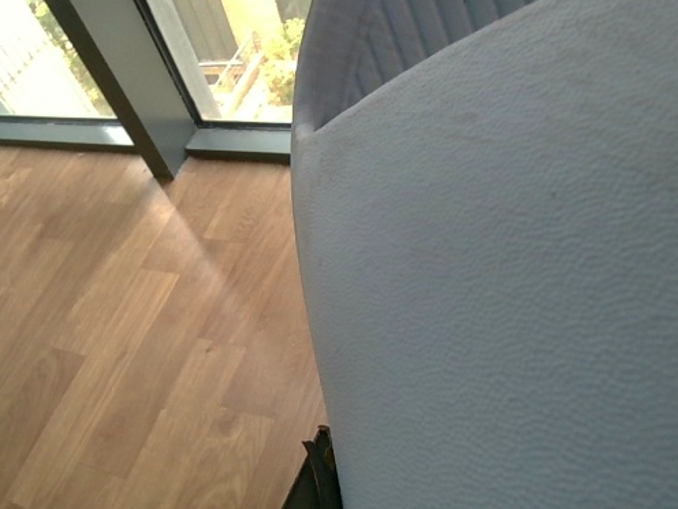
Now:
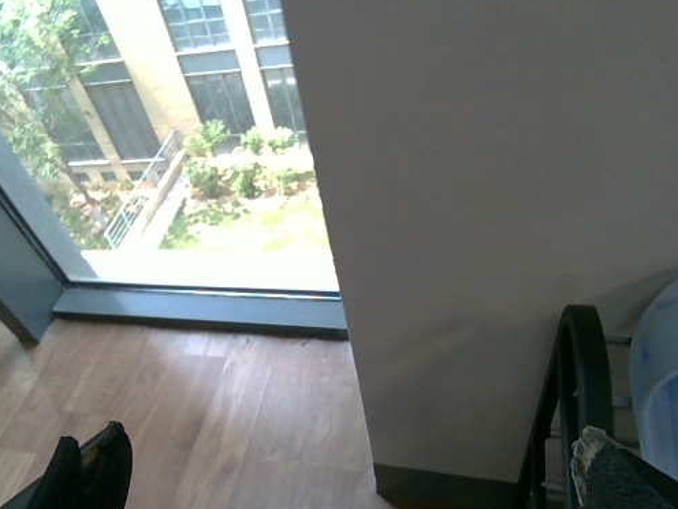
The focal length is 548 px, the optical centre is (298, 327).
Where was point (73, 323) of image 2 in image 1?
[205, 162]
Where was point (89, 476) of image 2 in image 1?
on the gripper
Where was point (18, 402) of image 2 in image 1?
[156, 231]
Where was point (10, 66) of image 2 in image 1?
out of view
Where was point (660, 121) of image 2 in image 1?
out of view
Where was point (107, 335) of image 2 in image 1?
[237, 174]
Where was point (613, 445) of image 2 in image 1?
on the gripper
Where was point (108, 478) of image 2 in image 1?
on the gripper
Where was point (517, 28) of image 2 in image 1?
out of view
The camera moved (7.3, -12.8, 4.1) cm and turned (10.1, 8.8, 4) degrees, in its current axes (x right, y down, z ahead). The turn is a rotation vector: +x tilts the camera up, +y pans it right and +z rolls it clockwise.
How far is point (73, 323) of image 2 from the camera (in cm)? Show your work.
Same point in image 1: (205, 162)
Lens distortion: small
Corrected for the turn = (205, 162) rotated by (-10.1, -8.8, -4) degrees = (112, 269)
Shift in y = 269 - 323 = -54 px
Pixels from centre = 269 - 327 = -58 px
Depth = (focal length × move down - pixels from centre × move ahead) / shift = (548 × (-12.8) - (-58) × 4.1) / (-54) = (-7014.4 - (-237.8)) / (-54) = -6776.6 / (-54) = 125.5 cm
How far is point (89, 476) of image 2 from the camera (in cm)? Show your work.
Same point in image 1: it moves with the camera, so can't triangulate
Depth by eye ≈ 8.4 cm
